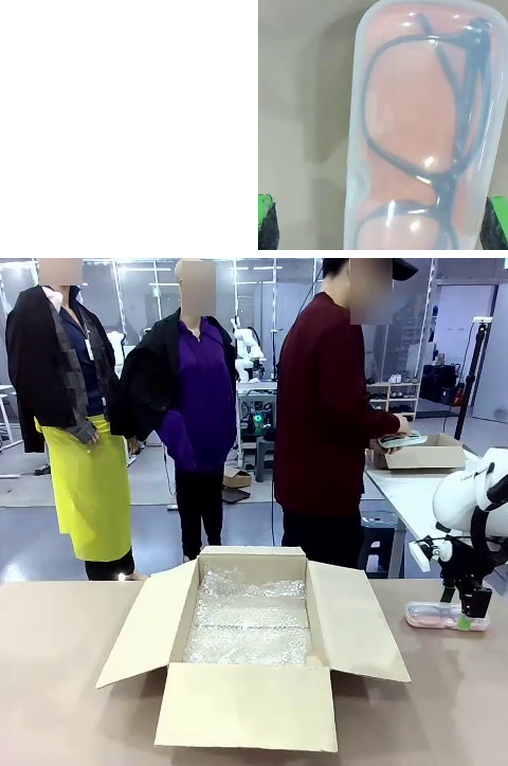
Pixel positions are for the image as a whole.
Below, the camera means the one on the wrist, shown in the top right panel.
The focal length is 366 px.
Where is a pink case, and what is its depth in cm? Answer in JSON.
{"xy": [421, 116], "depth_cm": 15.7}
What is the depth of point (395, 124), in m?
0.158
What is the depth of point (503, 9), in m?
0.152
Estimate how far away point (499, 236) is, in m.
0.115
